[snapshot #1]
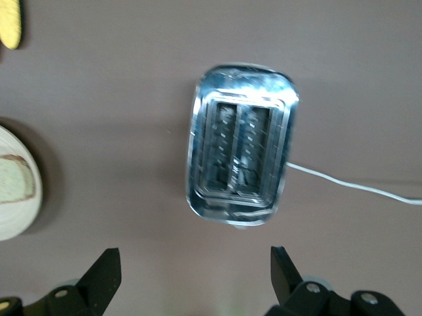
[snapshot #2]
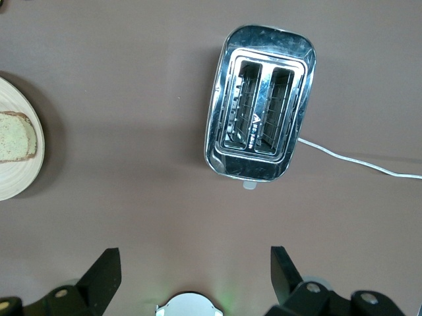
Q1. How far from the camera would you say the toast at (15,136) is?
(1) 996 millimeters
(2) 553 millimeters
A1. 2

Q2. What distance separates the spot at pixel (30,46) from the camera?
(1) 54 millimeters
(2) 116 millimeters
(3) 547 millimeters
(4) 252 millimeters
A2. 3

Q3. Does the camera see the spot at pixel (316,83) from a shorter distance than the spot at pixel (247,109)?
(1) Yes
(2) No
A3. 2

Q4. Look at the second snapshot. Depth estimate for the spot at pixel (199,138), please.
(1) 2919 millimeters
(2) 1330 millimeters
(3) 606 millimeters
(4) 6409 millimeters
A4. 3

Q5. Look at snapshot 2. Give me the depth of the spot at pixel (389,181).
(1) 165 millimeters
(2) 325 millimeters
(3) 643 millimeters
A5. 3

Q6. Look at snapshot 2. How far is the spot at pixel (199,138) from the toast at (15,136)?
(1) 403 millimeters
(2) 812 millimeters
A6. 1

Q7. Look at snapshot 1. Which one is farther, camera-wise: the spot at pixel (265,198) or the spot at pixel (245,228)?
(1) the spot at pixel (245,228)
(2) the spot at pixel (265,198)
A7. 1

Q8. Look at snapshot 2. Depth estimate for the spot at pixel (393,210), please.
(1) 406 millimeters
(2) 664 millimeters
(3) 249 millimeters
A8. 2

